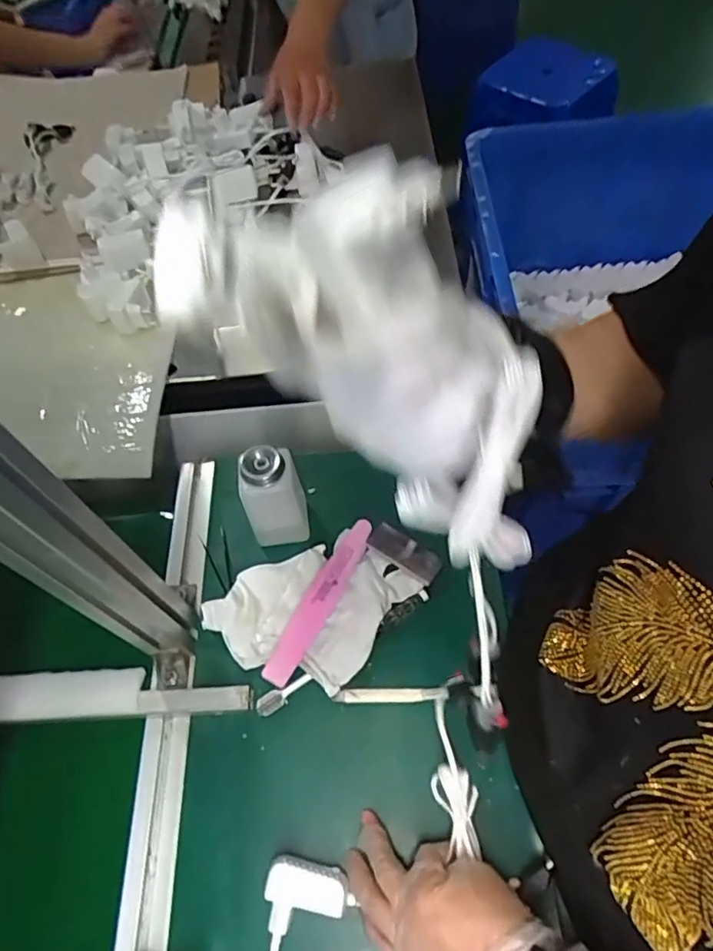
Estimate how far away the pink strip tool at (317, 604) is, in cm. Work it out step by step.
Edges: (368, 521), (270, 684)
True size across the view ≈ 17.9 cm
Apparent size = √((368 - 270)² + (684 - 521)²) = 190 px
Focal length ≈ 570 px
Depth = focal length × true size / apparent size = 570 × 17.9 / 190 = 53.7 cm
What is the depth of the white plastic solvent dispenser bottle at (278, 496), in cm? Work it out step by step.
Edges: (262, 446), (282, 545)
True size across the view ≈ 9.8 cm
Apparent size = √((282 - 262)² + (545 - 446)²) = 101 px
Depth = focal length × true size / apparent size = 570 × 9.8 / 101 = 55.3 cm
